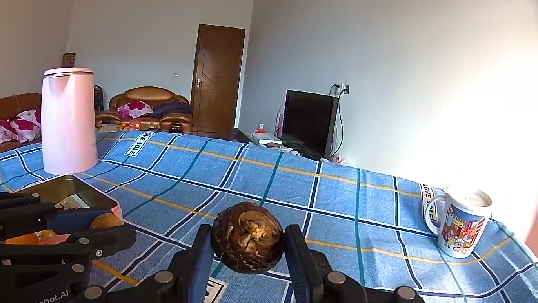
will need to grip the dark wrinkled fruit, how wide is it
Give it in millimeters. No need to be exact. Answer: Just about 34 millimetres.
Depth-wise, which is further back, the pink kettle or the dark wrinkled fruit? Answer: The more distant is the pink kettle.
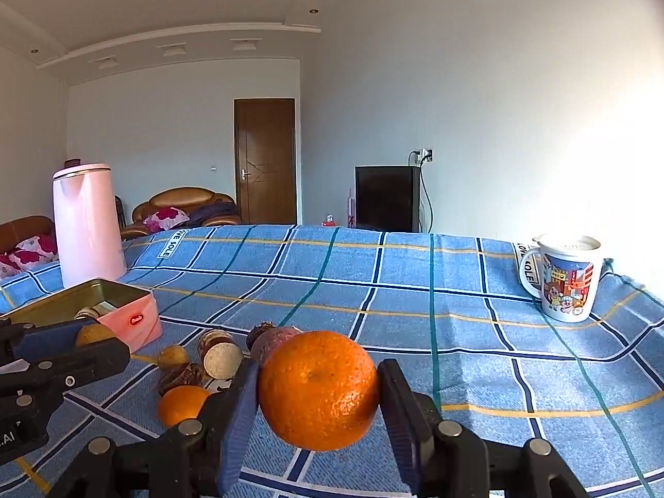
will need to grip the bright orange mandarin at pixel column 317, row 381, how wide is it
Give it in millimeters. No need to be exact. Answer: Just about 42 millimetres.
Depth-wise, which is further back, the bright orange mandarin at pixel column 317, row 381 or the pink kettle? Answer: The more distant is the pink kettle.
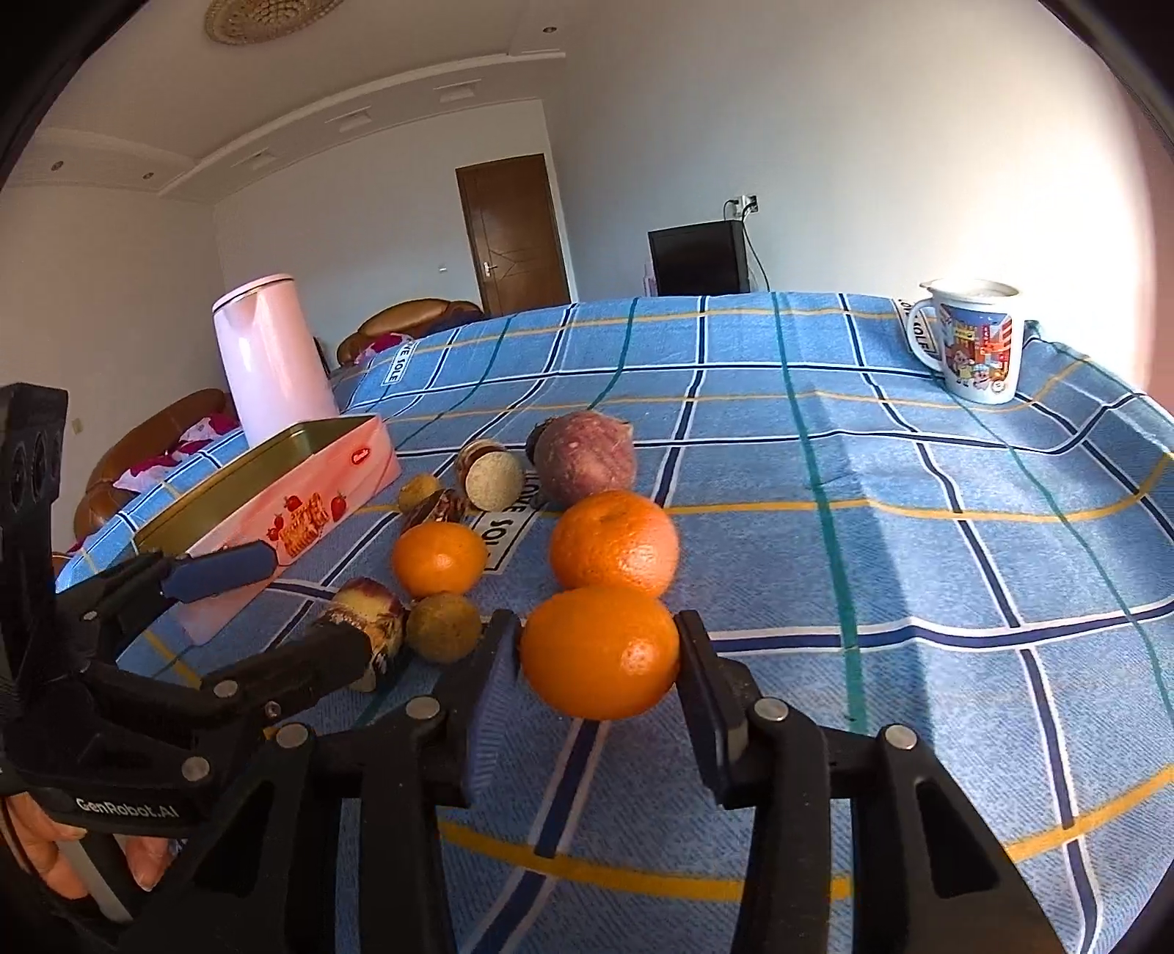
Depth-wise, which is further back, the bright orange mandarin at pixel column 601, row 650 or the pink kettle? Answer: The more distant is the pink kettle.
